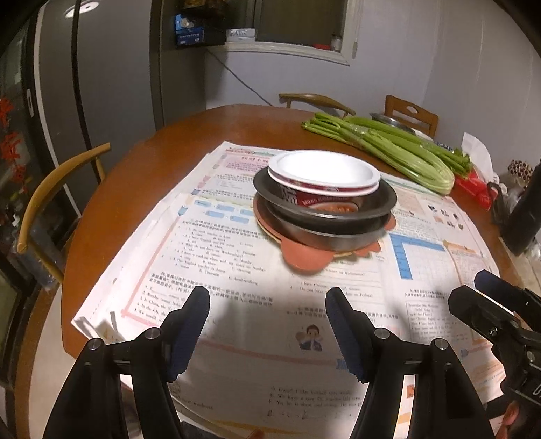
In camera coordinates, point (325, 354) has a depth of 5.7 in.
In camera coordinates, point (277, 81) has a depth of 47.8 in.
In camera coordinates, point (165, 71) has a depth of 27.9 in.
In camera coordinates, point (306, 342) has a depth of 6.0 in.
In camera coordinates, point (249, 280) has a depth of 7.6 in.
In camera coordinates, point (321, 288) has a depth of 7.6 in.
